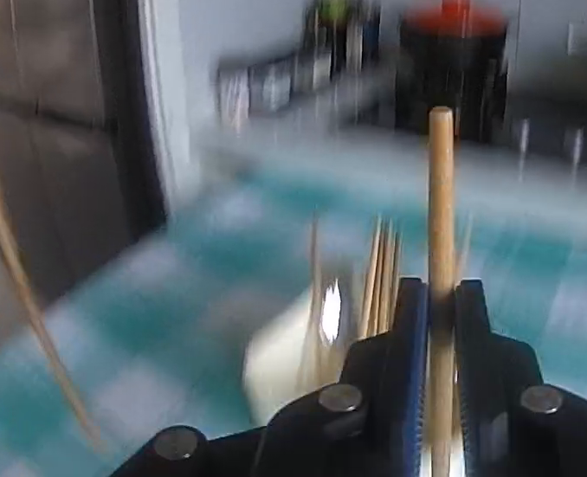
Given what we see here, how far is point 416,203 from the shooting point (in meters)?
0.793

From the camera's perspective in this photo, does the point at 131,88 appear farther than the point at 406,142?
Yes

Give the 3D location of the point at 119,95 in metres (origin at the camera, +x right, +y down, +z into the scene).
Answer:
(-0.351, -0.259, 0.982)

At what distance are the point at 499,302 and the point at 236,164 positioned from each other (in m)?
0.559

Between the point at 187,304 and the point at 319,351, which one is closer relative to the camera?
the point at 319,351

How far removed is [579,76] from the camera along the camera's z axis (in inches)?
41.58

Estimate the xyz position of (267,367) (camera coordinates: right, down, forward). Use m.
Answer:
(-0.022, 0.097, 0.397)

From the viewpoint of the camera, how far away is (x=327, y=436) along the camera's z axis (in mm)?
77

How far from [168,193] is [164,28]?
315mm

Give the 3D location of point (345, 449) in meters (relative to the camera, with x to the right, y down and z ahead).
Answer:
(0.007, 0.033, 0.080)

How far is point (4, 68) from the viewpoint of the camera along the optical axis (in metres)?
1.311

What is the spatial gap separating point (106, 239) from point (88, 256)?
158mm

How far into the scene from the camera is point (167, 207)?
1047 mm

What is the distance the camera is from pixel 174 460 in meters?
0.077

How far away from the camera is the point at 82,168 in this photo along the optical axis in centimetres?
120.9

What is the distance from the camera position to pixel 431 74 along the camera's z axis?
95.4cm

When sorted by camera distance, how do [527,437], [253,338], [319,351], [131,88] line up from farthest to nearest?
[131,88], [253,338], [319,351], [527,437]

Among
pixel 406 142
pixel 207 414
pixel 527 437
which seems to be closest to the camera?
pixel 527 437

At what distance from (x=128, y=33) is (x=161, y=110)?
0.153 m

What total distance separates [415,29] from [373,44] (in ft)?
1.177

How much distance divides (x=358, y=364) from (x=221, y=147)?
913 millimetres

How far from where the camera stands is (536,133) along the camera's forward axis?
0.847 metres

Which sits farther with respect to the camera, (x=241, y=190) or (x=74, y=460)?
(x=241, y=190)
